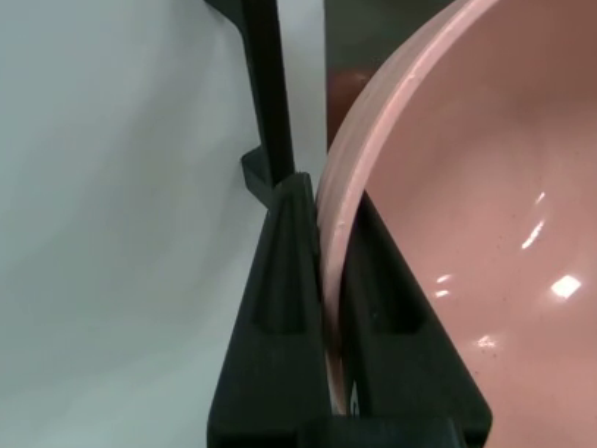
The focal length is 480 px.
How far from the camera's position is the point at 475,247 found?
0.533 feet

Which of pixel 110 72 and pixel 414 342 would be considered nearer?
pixel 414 342

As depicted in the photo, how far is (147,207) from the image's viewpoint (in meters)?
0.17

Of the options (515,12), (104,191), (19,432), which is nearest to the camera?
(515,12)

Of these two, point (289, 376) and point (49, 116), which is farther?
point (49, 116)

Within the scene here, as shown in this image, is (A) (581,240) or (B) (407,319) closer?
(B) (407,319)

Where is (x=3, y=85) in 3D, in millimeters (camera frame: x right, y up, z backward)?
(-73, 34, -115)

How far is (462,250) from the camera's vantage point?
162 millimetres

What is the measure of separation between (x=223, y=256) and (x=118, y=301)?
5.0 centimetres

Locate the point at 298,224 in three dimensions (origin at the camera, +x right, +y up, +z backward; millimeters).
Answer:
(0, 0, -100)

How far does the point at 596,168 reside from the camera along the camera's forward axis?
0.513 feet

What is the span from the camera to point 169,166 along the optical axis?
6.51 inches

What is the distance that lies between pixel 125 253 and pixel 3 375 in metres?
0.06

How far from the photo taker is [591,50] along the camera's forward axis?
131 millimetres

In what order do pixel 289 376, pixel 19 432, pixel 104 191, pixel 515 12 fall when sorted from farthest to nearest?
pixel 19 432
pixel 104 191
pixel 515 12
pixel 289 376

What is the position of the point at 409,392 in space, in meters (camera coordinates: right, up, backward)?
(0.017, -0.025, -0.072)

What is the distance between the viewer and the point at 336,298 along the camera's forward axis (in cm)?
9.3

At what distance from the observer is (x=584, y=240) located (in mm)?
164

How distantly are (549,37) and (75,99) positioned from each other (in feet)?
0.42

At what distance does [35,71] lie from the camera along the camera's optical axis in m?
0.12

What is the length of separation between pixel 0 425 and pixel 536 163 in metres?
0.22

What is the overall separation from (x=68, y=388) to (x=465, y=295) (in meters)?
0.16

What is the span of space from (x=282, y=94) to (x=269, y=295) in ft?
0.27
